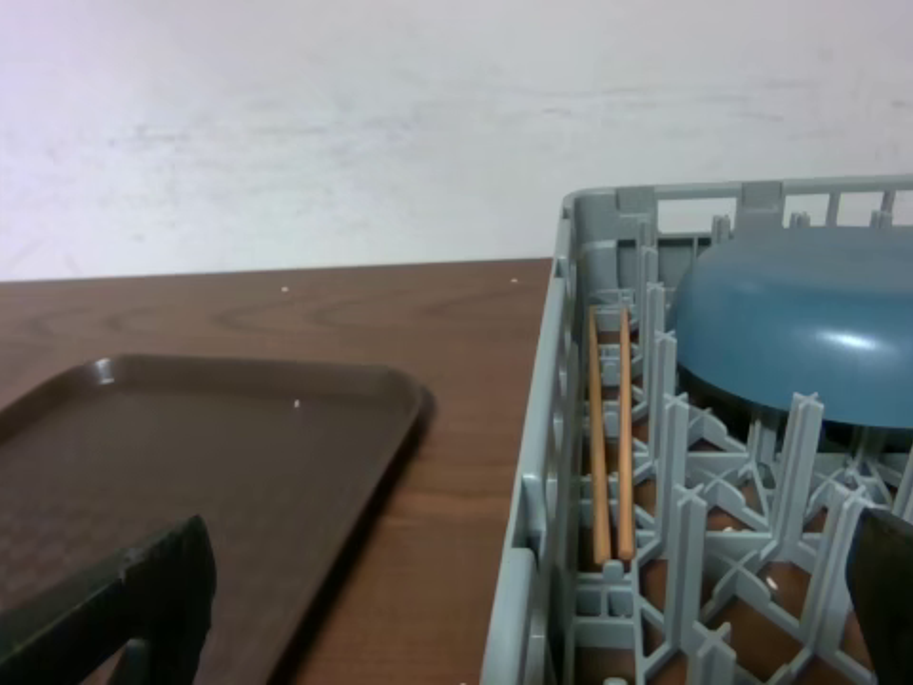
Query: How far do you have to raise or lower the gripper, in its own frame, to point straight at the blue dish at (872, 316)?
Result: down 0.031 metres
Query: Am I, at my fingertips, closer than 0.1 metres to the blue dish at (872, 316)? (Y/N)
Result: N
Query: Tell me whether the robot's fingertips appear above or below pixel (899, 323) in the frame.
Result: below
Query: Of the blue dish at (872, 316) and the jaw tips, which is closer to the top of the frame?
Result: the blue dish at (872, 316)
